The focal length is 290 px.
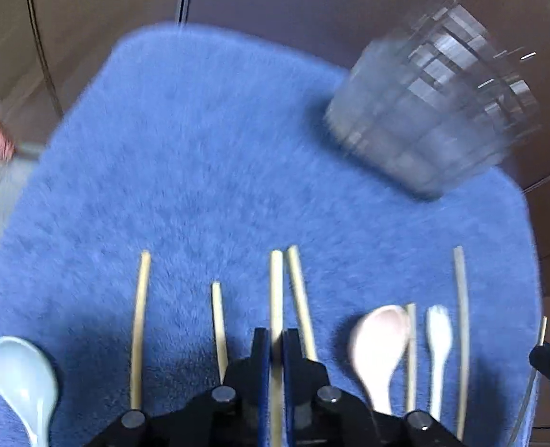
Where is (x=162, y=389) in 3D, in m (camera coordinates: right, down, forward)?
(-0.063, 0.089, 0.133)

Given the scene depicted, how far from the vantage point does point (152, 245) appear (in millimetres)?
165

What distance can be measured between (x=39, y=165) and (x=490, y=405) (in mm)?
442

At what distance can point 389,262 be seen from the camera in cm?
21.0

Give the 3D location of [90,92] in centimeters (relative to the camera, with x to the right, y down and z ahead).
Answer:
(-15.8, -11.9, 19.9)

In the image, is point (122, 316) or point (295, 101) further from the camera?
point (295, 101)

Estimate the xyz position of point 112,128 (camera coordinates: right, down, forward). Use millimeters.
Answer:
(-122, -75, 190)

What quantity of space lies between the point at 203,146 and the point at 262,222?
0.071 metres

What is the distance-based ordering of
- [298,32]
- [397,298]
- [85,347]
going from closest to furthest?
1. [85,347]
2. [397,298]
3. [298,32]

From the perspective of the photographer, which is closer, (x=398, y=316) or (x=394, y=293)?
(x=398, y=316)

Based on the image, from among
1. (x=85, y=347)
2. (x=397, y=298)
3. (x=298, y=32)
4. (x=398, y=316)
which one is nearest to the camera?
(x=85, y=347)

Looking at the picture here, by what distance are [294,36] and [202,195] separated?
221 millimetres

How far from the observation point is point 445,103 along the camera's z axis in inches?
6.62

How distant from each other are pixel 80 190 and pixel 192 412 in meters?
0.165

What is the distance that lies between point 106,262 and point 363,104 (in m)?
0.208

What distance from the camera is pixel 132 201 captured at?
6.80 inches

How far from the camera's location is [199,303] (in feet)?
0.524

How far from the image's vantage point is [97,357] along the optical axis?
0.129 m

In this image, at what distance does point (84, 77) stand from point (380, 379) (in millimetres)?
533

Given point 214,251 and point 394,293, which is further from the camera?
point 394,293

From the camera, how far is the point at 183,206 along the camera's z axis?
18.2cm

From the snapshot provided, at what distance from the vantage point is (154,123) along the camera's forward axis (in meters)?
0.202

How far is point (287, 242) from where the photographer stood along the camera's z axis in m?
0.192
